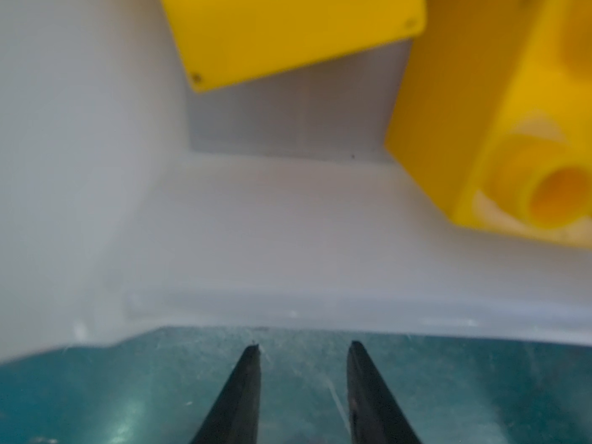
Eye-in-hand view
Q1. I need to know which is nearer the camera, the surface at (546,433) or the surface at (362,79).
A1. The surface at (362,79).

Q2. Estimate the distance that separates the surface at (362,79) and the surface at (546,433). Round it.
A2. 7in.

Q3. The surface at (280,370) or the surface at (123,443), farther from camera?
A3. The surface at (123,443).

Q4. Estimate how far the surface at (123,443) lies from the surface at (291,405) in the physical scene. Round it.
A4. 3in.

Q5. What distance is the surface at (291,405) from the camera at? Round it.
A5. 5in.

